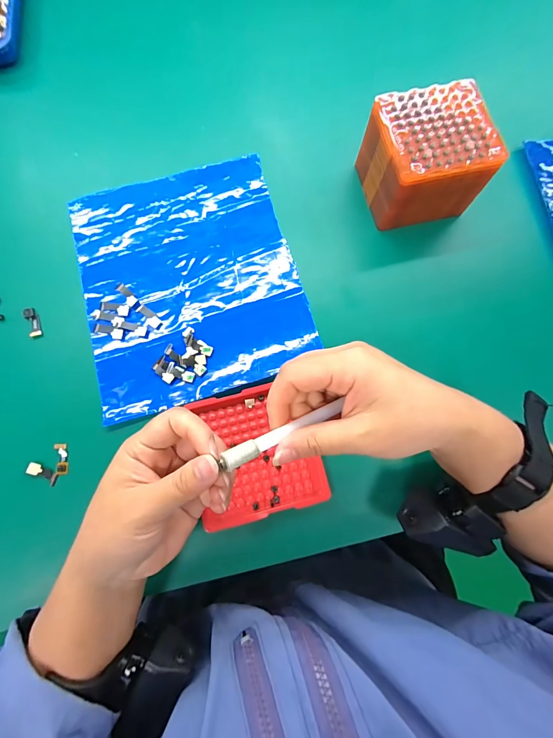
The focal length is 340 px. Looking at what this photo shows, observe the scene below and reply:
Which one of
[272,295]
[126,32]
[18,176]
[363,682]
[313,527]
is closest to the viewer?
[363,682]

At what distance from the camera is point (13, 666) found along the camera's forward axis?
0.19 metres

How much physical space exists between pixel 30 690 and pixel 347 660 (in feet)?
0.59

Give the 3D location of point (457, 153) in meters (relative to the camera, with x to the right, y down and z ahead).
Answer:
(0.144, -0.172, 0.270)

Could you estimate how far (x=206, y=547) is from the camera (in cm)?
26.9

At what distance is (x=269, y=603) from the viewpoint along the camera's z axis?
27.3 cm

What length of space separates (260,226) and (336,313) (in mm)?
114

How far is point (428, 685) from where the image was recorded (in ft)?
0.59

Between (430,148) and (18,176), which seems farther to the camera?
(18,176)

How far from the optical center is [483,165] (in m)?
0.27

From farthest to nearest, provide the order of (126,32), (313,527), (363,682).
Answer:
(126,32), (313,527), (363,682)

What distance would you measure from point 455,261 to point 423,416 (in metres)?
0.22

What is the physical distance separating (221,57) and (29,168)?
281 millimetres

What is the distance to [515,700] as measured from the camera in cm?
17.1

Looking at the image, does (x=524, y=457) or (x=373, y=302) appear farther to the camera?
(x=373, y=302)

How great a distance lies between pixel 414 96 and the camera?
28.0cm

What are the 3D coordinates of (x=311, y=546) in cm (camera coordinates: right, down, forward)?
(2.8, 14.0, 26.6)

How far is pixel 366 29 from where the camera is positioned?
0.44 metres

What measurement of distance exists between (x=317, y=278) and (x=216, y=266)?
0.314 ft

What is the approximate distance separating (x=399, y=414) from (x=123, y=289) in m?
0.26

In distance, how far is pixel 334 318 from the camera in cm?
30.7

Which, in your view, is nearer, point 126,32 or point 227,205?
point 227,205

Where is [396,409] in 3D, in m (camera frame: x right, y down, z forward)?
(0.064, 0.021, 0.180)
